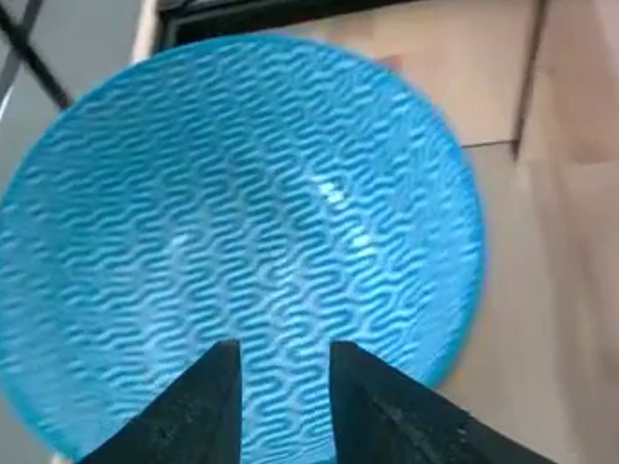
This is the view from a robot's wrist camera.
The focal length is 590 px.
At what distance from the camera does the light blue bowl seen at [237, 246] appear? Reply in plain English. Around 6.6 inches.
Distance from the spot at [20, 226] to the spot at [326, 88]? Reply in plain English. ~3.5 inches
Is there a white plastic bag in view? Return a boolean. false
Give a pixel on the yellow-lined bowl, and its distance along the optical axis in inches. I can't see the yellow-lined bowl here.
